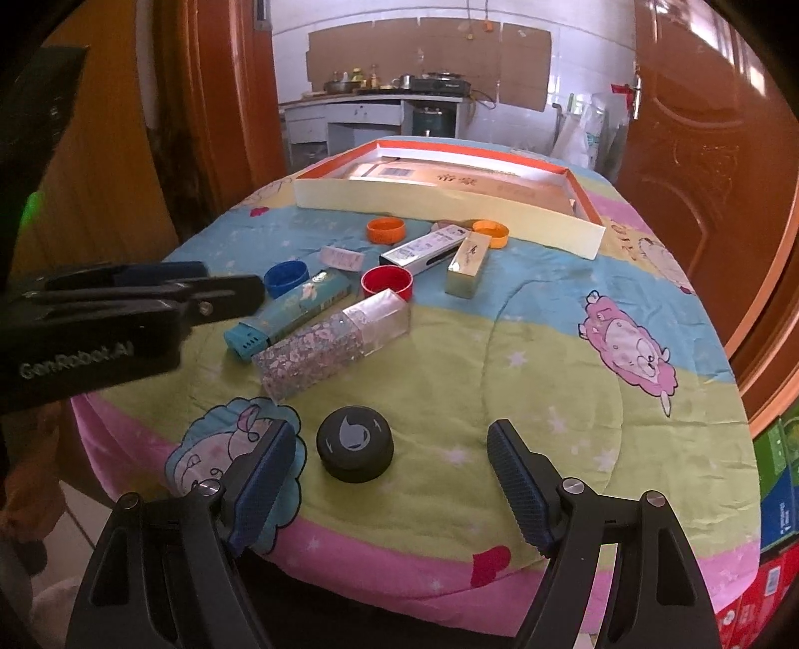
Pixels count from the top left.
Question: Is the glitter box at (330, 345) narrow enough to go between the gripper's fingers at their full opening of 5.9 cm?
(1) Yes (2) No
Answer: 1

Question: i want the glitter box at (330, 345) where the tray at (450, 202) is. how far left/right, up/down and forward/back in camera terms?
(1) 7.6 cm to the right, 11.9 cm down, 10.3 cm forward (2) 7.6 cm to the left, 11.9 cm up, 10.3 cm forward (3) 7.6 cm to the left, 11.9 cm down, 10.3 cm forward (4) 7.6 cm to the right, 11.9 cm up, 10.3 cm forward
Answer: 4

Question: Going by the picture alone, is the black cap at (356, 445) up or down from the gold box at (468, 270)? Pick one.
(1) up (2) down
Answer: 2

